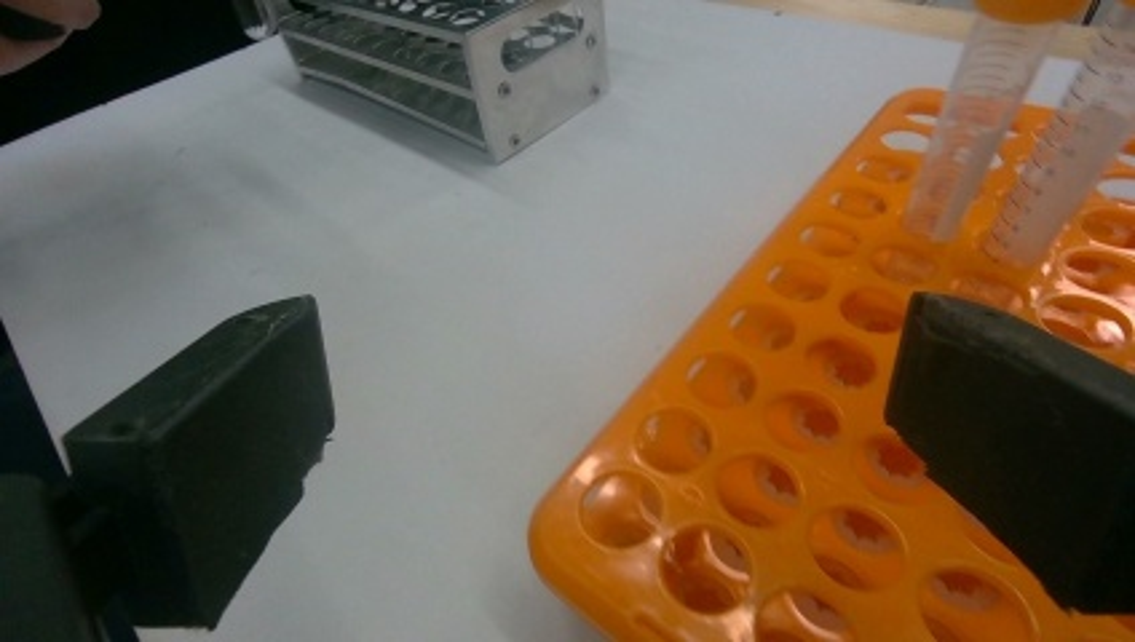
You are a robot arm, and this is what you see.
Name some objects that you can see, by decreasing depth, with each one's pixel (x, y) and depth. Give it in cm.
- clear plastic centrifuge tube: [1096, 119], 13.5 cm
- clear plastic centrifuge tube: [1007, 41], 12.7 cm

